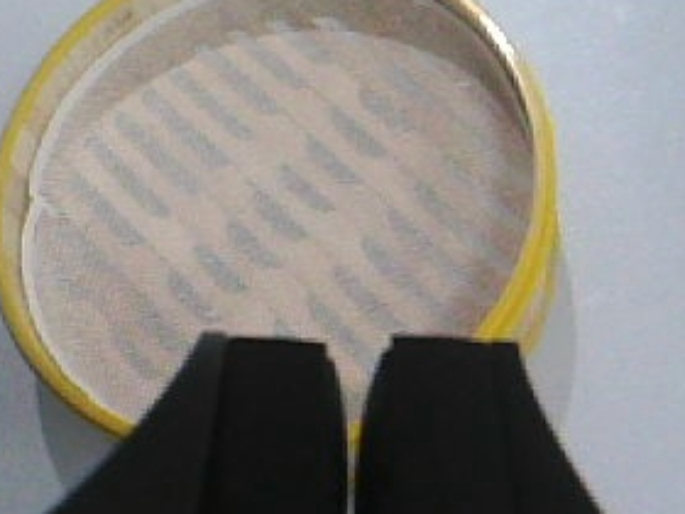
> What's the distance to the surface at 551,439 from the camera position in centimetres?
10.0 centimetres
> Please report the distance between the lens and the surface at 118,341. Measure in centimetres.
48.0 centimetres
> Depth of the surface at 221,319 from the viewer in centimetres?
48.0 centimetres
> What is the direct line distance between the surface at 551,439 and the surface at 309,444 in centimetres?
2.0 centimetres
> how far away is the surface at 221,429 from the camera in this shot
Measure in centimetres.
9.9 centimetres
> Can you tell how far the surface at 111,236 is from the camera in centimetres?
49.9 centimetres
> What's the depth of the surface at 309,444 in this frame in centimetres?
9.8 centimetres
